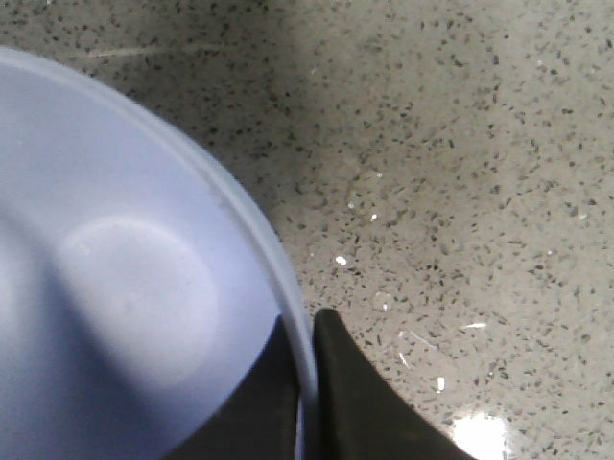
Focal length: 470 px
What distance is there between the point at (584, 119) and the point at (187, 292) (mm)? Roughly is fine. Answer: 147
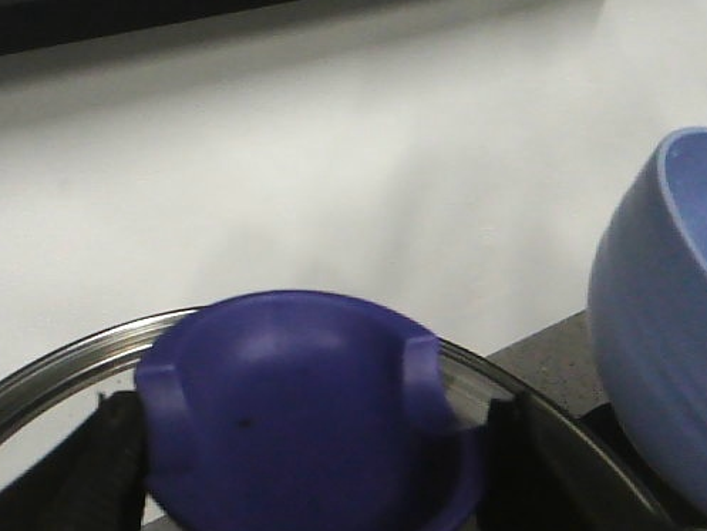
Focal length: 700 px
What distance is there between the point at (195, 424) and the point at (455, 349) (mm)? Roughly is fine. Answer: 109
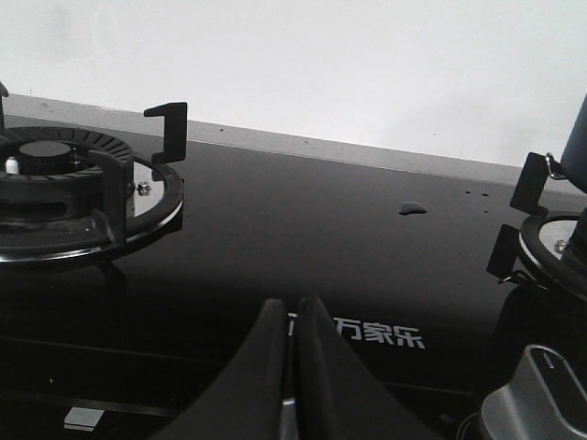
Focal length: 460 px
What distance is there between the point at (311, 417) and the point at (207, 44) (mm)? Roughly is fine. Answer: 497
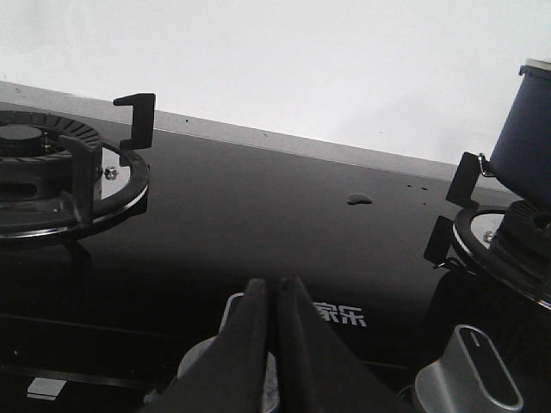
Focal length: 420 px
What distance is there between the point at (226, 20) and the point at (528, 379) (mm)? Roughly is fine. Answer: 454
